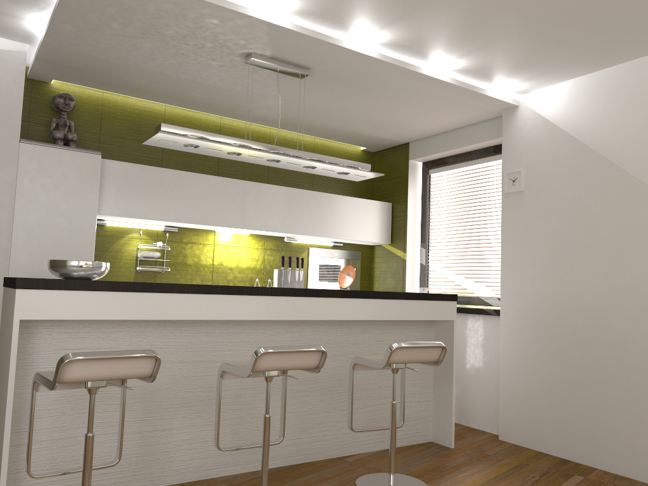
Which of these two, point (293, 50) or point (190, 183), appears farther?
point (190, 183)

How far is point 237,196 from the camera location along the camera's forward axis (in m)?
4.89

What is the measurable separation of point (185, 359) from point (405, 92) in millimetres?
2554

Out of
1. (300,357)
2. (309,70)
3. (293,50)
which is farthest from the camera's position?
(309,70)

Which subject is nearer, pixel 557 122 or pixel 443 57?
pixel 443 57

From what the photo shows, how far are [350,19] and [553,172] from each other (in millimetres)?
1963

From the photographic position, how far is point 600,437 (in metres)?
3.77

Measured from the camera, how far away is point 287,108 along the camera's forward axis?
4.81 metres

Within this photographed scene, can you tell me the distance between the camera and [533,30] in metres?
3.43

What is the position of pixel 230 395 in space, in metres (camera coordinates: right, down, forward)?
(-0.57, 0.92, 3.39)

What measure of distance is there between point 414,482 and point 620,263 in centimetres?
198

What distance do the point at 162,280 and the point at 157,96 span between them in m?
1.54

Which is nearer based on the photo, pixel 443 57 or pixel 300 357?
pixel 300 357

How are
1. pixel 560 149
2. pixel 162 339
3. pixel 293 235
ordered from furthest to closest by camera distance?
pixel 293 235 → pixel 560 149 → pixel 162 339

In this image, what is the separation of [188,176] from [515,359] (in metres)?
3.01

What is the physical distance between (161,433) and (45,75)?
2.85 m

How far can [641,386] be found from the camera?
358 cm

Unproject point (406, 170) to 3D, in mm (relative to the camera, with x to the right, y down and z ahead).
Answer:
(848, -744, 5762)

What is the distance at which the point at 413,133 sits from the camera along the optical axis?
17.8 feet

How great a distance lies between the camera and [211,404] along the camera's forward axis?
3326 millimetres

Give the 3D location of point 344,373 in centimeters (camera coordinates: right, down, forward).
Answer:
(14, 90, 388)

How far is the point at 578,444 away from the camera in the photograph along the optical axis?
12.8ft

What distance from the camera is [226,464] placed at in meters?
3.36
